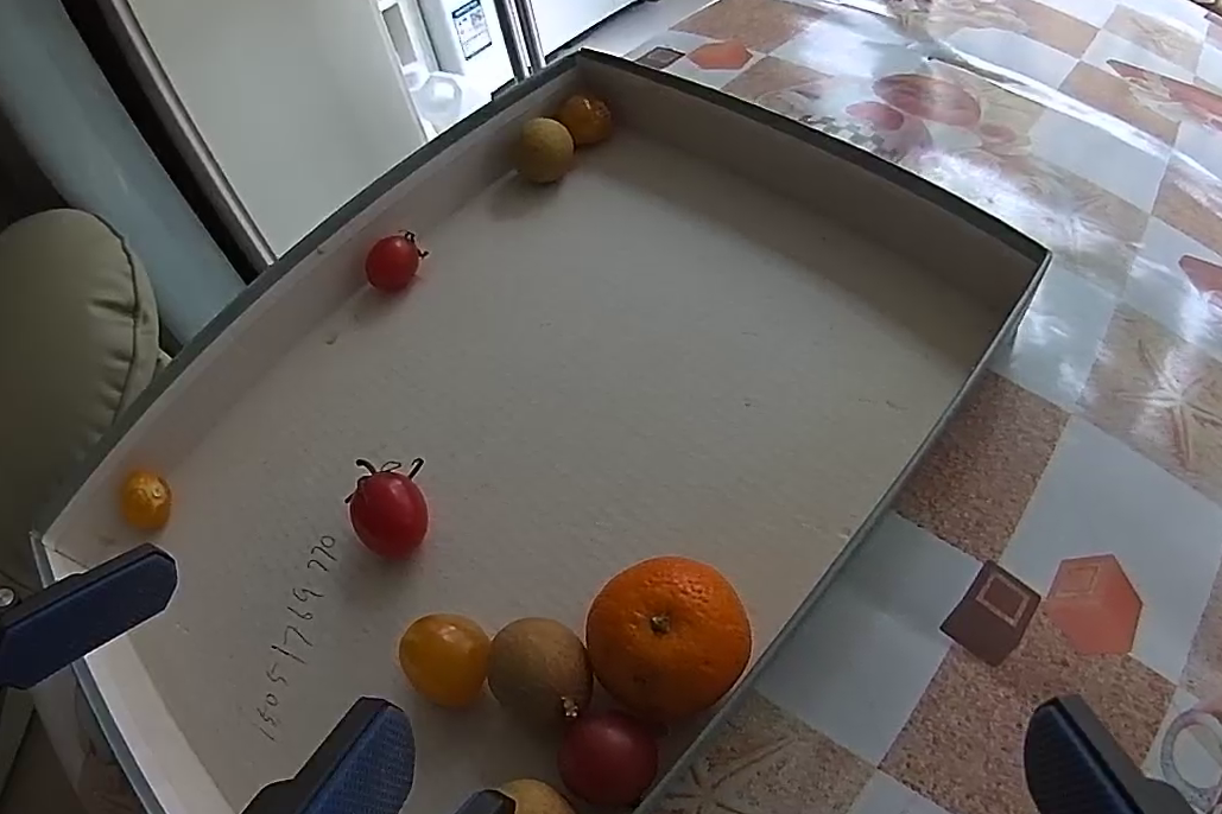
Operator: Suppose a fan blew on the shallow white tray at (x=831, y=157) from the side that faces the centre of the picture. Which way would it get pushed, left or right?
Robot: right
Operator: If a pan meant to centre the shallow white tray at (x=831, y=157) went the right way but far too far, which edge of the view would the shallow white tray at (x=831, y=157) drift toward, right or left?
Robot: left
